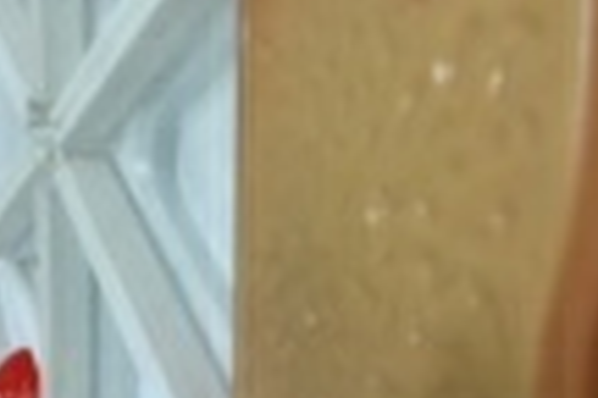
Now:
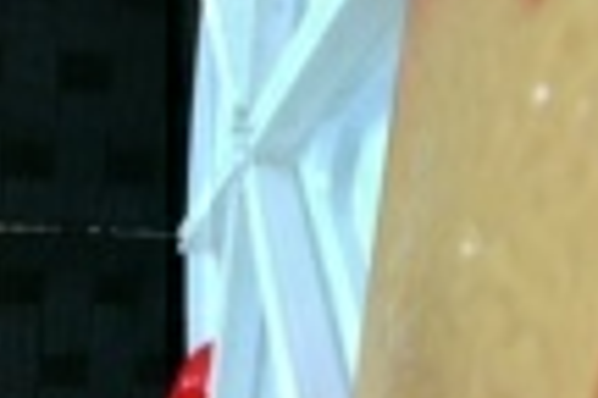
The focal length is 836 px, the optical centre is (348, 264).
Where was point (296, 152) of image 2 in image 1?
[109, 142]
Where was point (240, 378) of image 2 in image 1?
[77, 381]
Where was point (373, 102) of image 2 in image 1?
[192, 86]
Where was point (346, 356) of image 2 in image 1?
[206, 337]
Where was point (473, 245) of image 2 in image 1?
[377, 214]
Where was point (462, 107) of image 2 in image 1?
[339, 90]
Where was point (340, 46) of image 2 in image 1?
[161, 34]
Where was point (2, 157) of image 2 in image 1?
out of view
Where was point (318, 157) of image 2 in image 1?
[136, 146]
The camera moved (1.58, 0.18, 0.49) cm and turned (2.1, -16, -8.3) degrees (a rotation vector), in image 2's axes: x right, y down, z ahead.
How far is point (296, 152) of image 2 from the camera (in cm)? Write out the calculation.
In image 1: (109, 142)
Lens distortion: small
With the camera's turn undone = (109, 142) rotated by (-2.1, 16, 8.3) degrees = (365, 162)
Parallax in x = 365 - 296 = 69 px
Pixels from centre = 365 - 348 = 17 px
Depth = (focal length * move right - pixels from centre * move ahead) / parallax = (836 * 1.58 - 17 * 0.49) / 69 = (1320.88 - 8.33) / 69 = 1312.55 / 69 = 19.0 cm
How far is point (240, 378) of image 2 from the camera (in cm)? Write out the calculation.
In image 1: (77, 381)
Lens distortion: small
With the camera's turn undone = (77, 381) rotated by (-2.1, 16, 8.3) degrees = (303, 384)
Parallax in x = 303 - 240 = 63 px
Pixels from centre = 303 - 348 = -45 px
Depth = (focal length * move right - pixels from centre * move ahead) / parallax = (836 * 1.58 - (-45) * 0.49) / 63 = (1320.88 - (-22.05)) / 63 = 1342.93 / 63 = 21.3 cm
